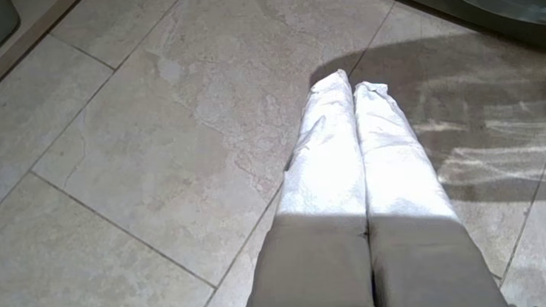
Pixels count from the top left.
How much is the distance from the spot at pixel (536, 202) to the spot at pixel (499, 266)? Use inches.
=> 4.6
Between the spot at pixel (74, 240) and the spot at pixel (239, 4), which is nearer the lens?
=> spot at pixel (74, 240)
Quick one: depth of the spot at pixel (29, 70)? Use inches.
=> 33.1
what depth is the spot at pixel (223, 51) at
Use inches.
=> 33.1
In this picture, how far from the camera is the spot at pixel (439, 98)? Use inches.
=> 31.0
Taking depth into account, what's the distance between the spot at pixel (239, 4) and the spot at pixel (439, 98)? Use inches.
=> 15.2
